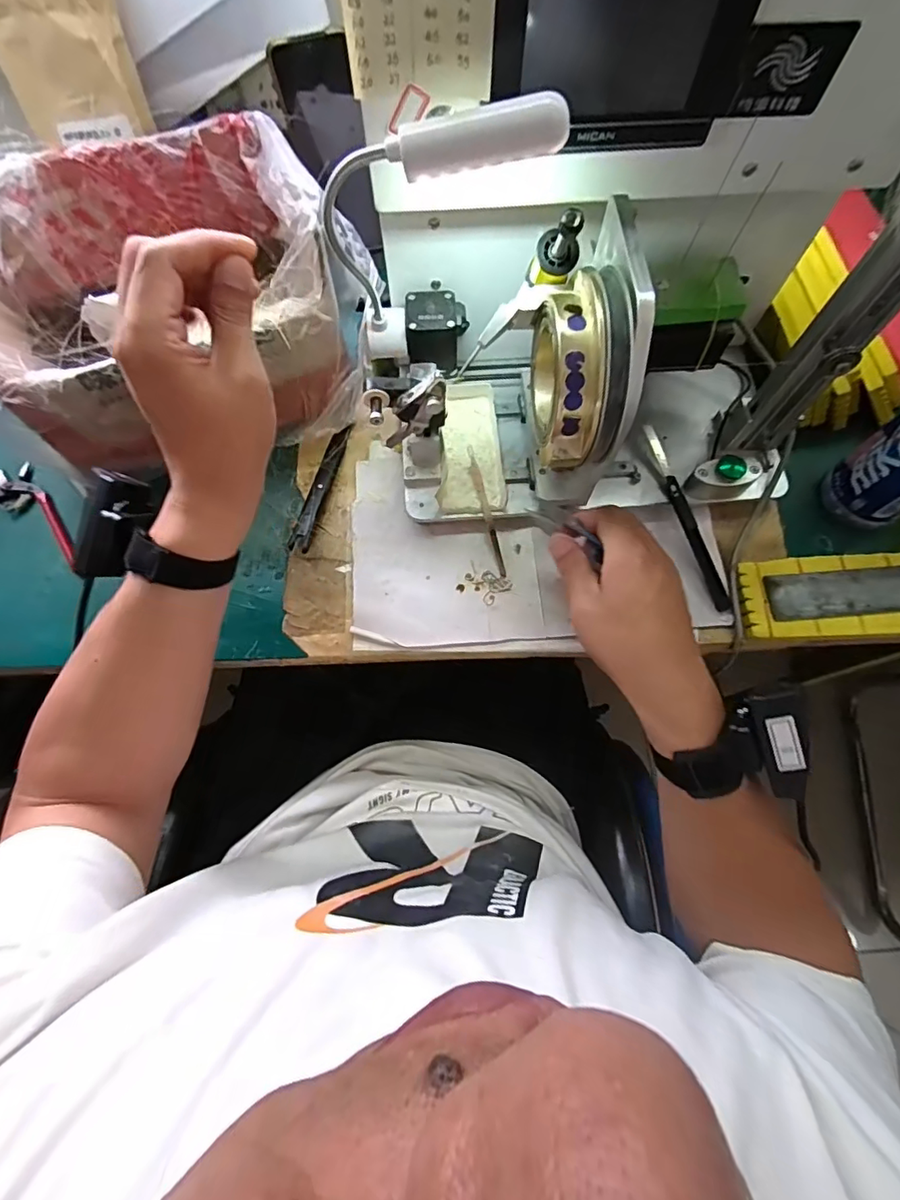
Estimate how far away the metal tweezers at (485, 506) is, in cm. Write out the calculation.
Edges: (469, 449), (505, 579)
Physical size across the view ≈ 12.1 cm
Size in pixels = √((505 - 469)² + (579 - 449)²) = 135 px
Focal length ≈ 510 px
Distance = focal length · physical size / size in pixels = 510 · 12.1 / 135 = 45.7 cm
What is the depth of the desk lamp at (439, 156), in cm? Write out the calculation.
Edges: (568, 104), (367, 322)
Physical size across the view ≈ 20.0 cm
Size in pixels = √((568 - 367)² + (322 - 104)²) = 297 px
Distance = focal length · physical size / size in pixels = 510 · 20.0 / 297 = 34.3 cm
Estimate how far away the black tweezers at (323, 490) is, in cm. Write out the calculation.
Edges: (342, 430), (295, 553)
Physical size across the view ≈ 12.4 cm
Size in pixels = √((342 - 295)² + (553 - 430)²) = 132 px
Distance = focal length · physical size / size in pixels = 510 · 12.4 / 132 = 47.9 cm
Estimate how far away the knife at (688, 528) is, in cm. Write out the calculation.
Edges: (641, 428), (728, 612)
Physical size across the view ≈ 18.1 cm
Size in pixels = √((728 - 641)² + (612 - 428)²) = 204 px
Distance = focal length · physical size / size in pixels = 510 · 18.1 / 204 = 45.2 cm
